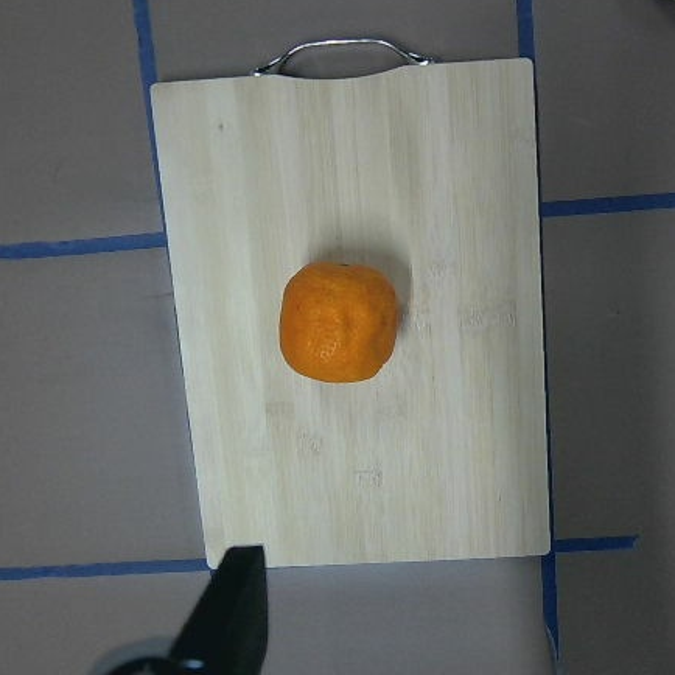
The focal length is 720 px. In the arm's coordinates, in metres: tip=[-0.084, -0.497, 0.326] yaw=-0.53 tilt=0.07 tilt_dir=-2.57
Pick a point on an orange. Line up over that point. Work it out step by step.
Orange: pixel (338, 324)
Spot straight below the gripper: (459, 308)
Gap right in the image ≈ -0.070 m
Gap up in the image ≈ 0.003 m
Image right, in the arm's axes = (cos(yaw), sin(yaw)) = (cos(-0.53), sin(-0.53)) = (0.863, -0.506)
Image up, in the arm's axes = (-sin(yaw), cos(yaw)) = (0.506, 0.863)
Move = gap right × image right + gap up × image up = -0.070 × (0.863, -0.506) + 0.003 × (0.506, 0.863) = (-0.059, 0.038) m
New position = tip + move = (-0.084, -0.497) + (-0.059, 0.038) = (-0.143, -0.459) m
Distance to move = √((-0.059)² + 0.038²) = 0.070 m
Lined up already (within 0.02 m)? 0.070 ≥ 0.02, so no
